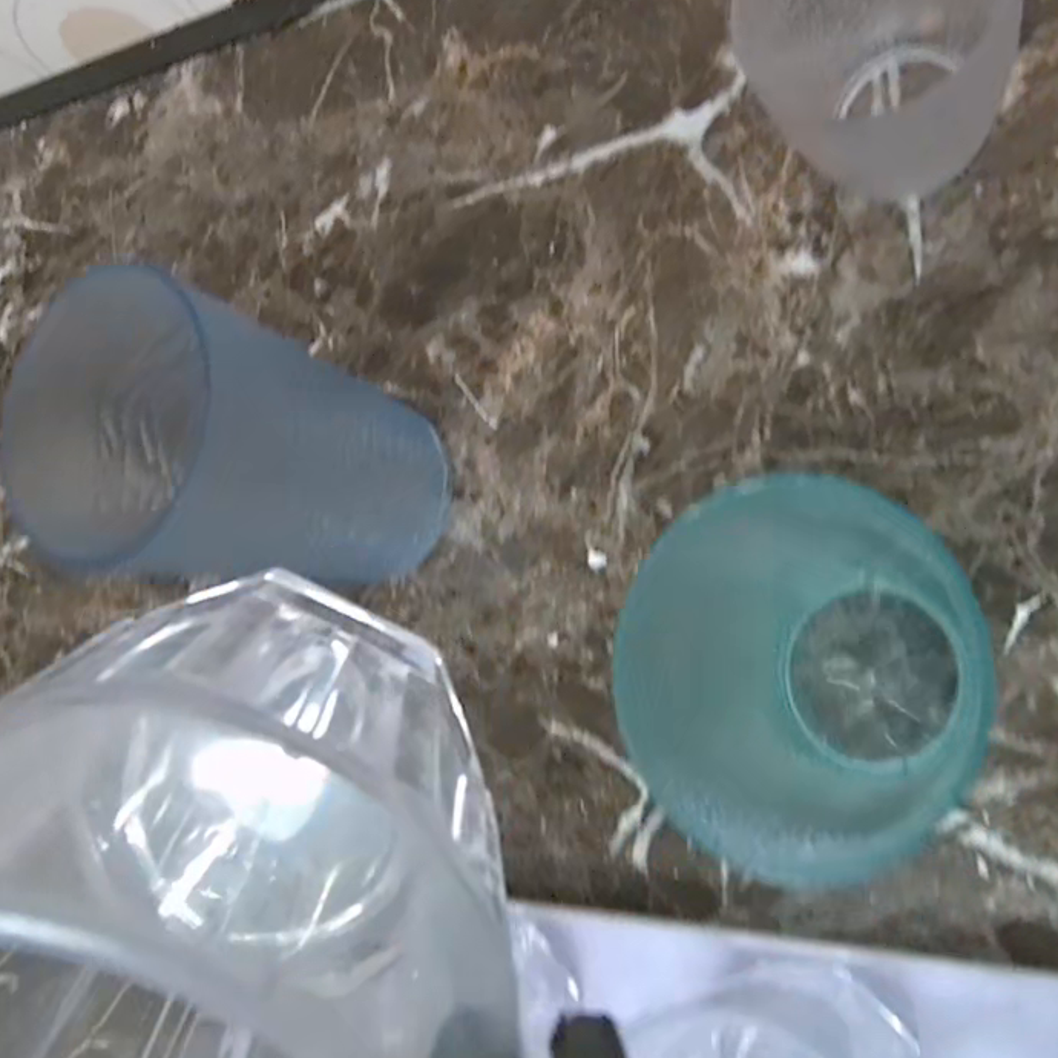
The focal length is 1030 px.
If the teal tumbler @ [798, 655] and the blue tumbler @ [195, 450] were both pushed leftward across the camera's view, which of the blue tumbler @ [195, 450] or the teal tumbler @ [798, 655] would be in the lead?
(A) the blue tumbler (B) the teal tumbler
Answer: A
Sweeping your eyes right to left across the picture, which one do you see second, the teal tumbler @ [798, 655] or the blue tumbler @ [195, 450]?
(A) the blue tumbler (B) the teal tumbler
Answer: A
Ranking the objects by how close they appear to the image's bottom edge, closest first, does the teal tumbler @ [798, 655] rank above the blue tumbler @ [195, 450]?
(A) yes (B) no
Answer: A
